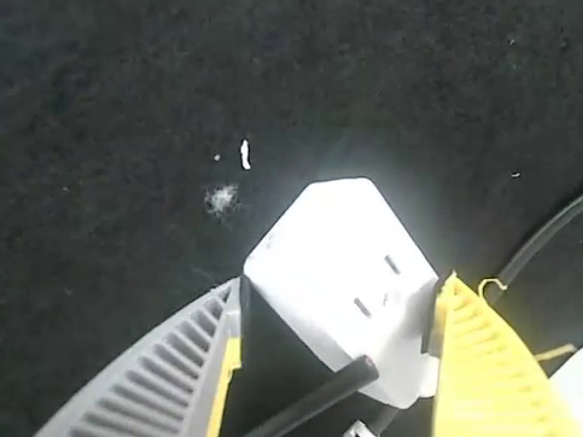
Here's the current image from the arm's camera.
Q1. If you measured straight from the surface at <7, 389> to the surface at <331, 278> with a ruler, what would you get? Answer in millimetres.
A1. About 79 millimetres.

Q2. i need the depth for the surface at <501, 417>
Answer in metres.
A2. Around 0.083 metres.

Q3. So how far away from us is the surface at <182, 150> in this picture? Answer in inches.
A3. That's 4.7 inches.

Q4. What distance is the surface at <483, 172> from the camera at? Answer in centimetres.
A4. 13.4 centimetres from the camera.

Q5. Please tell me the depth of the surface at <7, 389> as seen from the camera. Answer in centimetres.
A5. It's 12.8 centimetres away.

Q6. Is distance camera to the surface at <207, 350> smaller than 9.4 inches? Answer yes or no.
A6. Yes.

